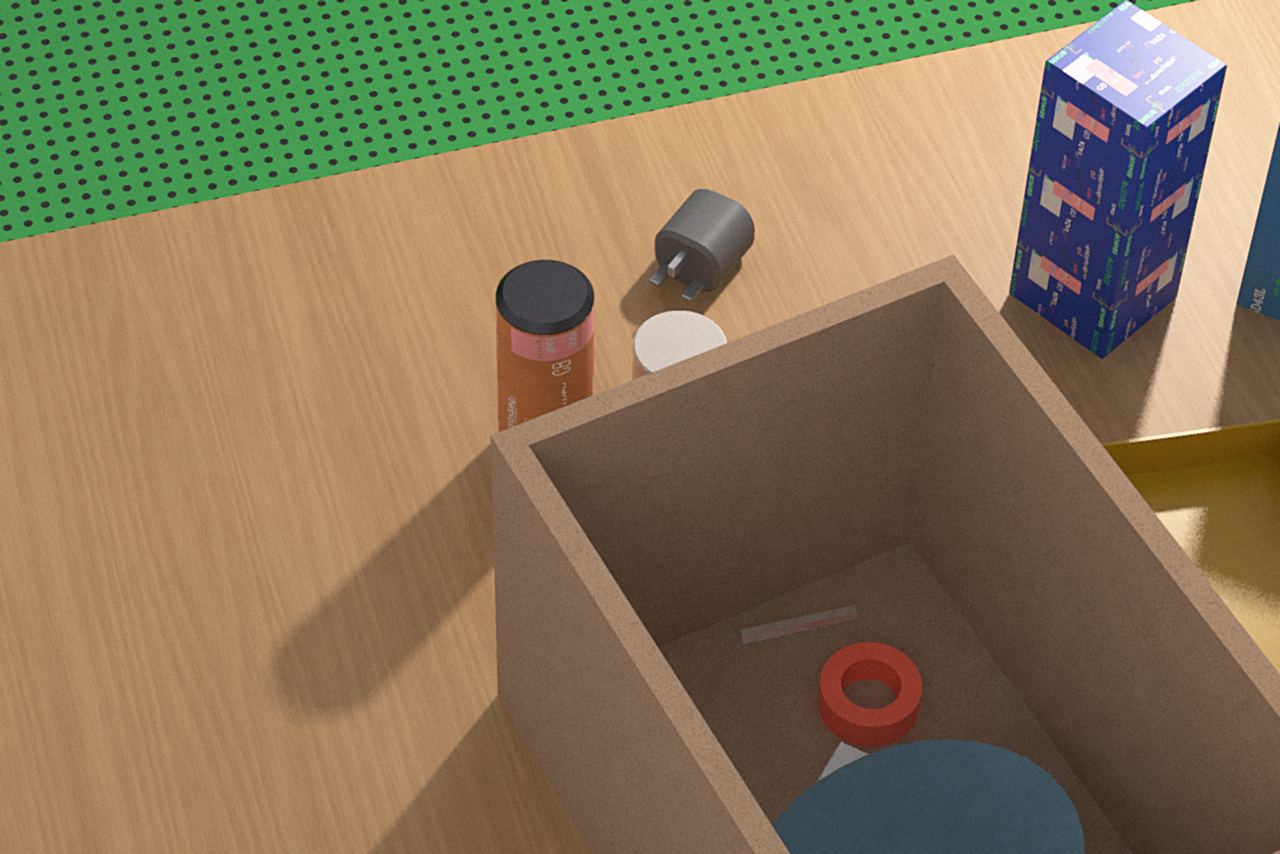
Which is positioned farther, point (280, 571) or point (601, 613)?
point (280, 571)

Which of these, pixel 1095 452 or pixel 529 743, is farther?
pixel 529 743

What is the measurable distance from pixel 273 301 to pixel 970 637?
0.46 meters

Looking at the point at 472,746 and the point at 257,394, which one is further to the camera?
the point at 257,394

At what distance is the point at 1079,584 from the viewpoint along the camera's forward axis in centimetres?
164.7

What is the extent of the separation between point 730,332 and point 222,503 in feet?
1.03

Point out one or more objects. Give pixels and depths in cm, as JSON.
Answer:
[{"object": "box", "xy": [1114, 177], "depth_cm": 181.5}]

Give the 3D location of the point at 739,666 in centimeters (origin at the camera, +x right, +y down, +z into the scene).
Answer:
(5.3, 12.8, 177.7)

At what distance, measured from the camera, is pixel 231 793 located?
5.657 feet

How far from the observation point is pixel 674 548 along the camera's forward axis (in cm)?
172.0

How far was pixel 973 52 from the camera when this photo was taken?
2078 mm

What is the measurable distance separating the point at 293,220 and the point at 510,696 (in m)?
0.38

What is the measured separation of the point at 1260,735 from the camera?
60.04 inches

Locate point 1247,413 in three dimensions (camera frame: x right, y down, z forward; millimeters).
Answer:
(348, -8, 1897)

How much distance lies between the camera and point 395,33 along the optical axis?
115.91 inches

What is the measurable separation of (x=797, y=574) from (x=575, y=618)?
25.2cm

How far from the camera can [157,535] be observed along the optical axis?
6.000 feet

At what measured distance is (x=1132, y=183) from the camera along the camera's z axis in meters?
1.81
